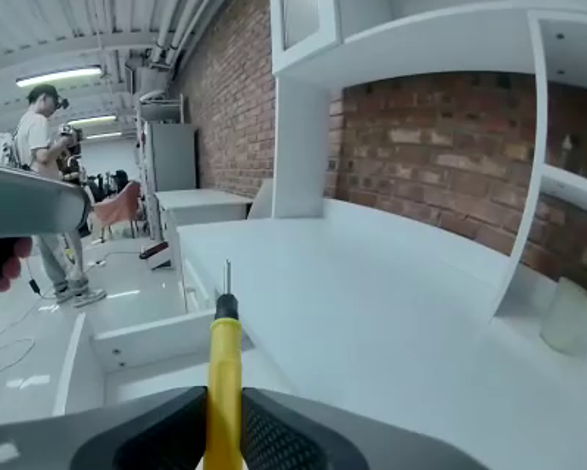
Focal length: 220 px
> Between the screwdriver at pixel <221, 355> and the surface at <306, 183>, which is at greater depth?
the surface at <306, 183>
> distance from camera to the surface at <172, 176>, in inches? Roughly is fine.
96 in
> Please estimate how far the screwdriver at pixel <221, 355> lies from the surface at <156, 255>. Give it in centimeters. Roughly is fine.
230 cm
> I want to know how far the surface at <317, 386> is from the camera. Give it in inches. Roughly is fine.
7 in
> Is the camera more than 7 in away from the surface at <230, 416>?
no
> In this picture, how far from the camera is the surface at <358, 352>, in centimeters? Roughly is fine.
23 cm
